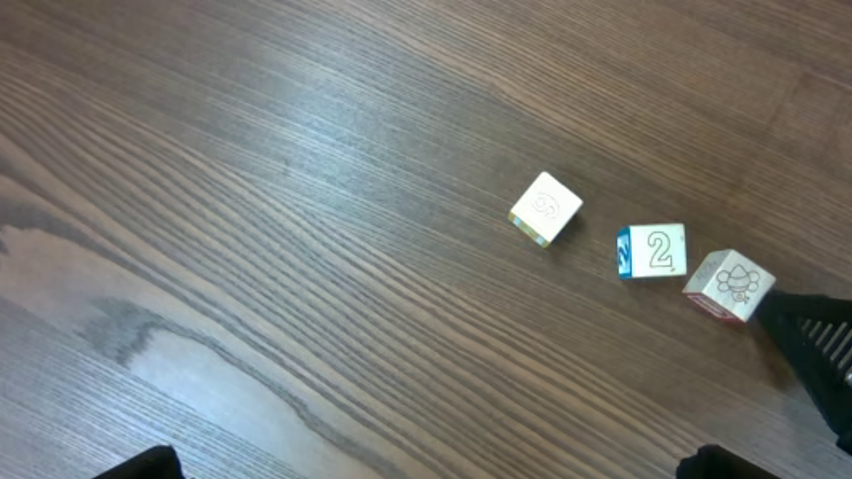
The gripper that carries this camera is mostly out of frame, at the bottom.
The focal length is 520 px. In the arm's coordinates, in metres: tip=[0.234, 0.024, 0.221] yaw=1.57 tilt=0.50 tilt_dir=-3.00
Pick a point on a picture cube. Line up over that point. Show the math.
Picture cube: at (730, 283)
Where the gripper would land: (467, 360)
Offset right in the picture ≈ 0.146 m
Offset up in the picture ≈ 0.047 m
Picture right, in the arm's axes = (cos(yaw), sin(yaw)) = (cos(1.57), sin(1.57)) = (0.001, 1.000)
Picture up, in the arm's axes = (-sin(yaw), cos(yaw)) = (-1.000, 0.001)
Move = offset right × picture right + offset up × picture up = 0.146 × (0.001, 1.000) + 0.047 × (-1.000, 0.001) = (-0.047, 0.146) m
Goal = tip + move = (0.234, 0.024) + (-0.047, 0.146) = (0.187, 0.170) m
Distance to move = √((-0.047)² + 0.146²) = 0.153 m
Lined up already (within 0.02 m)? 0.153 ≥ 0.02, so no
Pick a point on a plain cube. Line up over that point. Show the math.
Plain cube: at (547, 206)
Where the gripper would land: (467, 360)
Offset right in the picture ≈ 0.045 m
Offset up in the picture ≈ 0.090 m
Picture right, in the arm's axes = (cos(yaw), sin(yaw)) = (cos(1.57), sin(1.57)) = (0.001, 1.000)
Picture up, in the arm's axes = (-sin(yaw), cos(yaw)) = (-1.000, 0.001)
Move = offset right × picture right + offset up × picture up = 0.045 × (0.001, 1.000) + 0.090 × (-1.000, 0.001) = (-0.090, 0.045) m
Goal = tip + move = (0.234, 0.024) + (-0.090, 0.045) = (0.144, 0.069) m
Distance to move = √((-0.090)² + 0.045²) = 0.101 m
Lined up already (within 0.02 m)? 0.101 ≥ 0.02, so no
